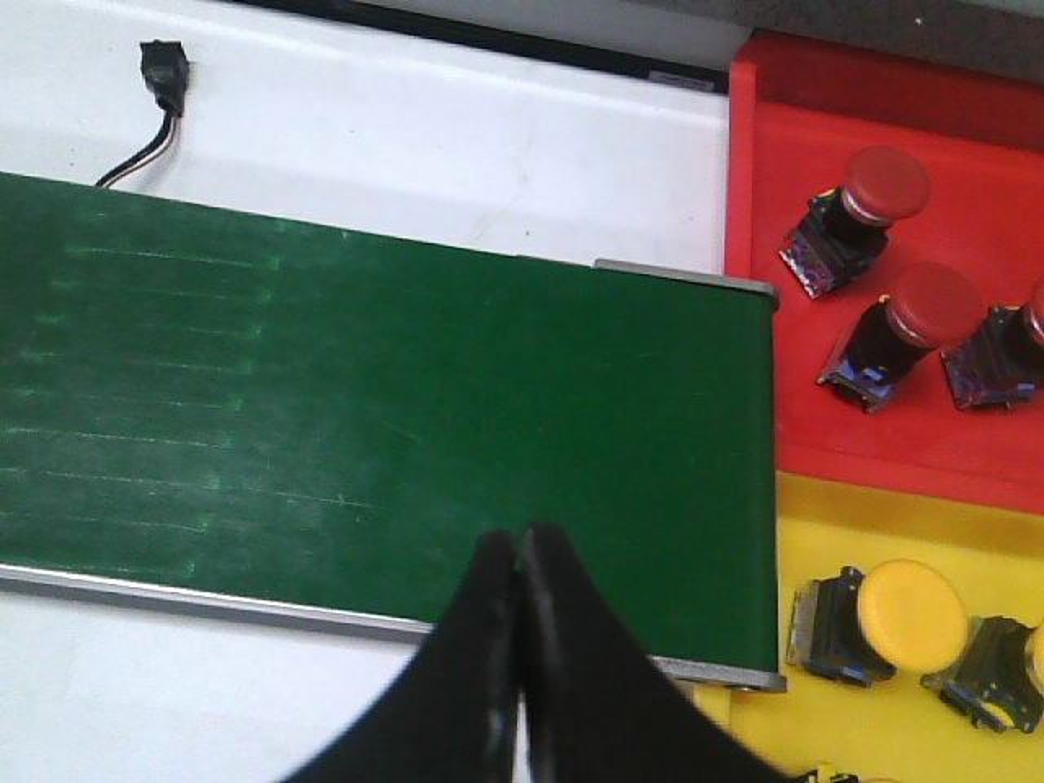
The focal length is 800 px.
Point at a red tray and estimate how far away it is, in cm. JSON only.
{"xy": [813, 101], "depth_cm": 46.2}
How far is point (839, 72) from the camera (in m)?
0.441
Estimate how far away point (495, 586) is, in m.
0.094
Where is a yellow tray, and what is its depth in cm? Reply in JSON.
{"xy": [889, 729], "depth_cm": 33.5}
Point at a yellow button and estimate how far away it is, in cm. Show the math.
Pixel: (911, 610)
Edges: (876, 651), (947, 581)
Apparent size = √((947 − 876)² + (651 − 581)²) = 100 px
Actual size ≈ 3.7 cm
Depth = focal length × actual size / apparent size = 800 × 3.7 / 100 = 29.6 cm
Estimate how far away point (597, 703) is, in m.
0.071
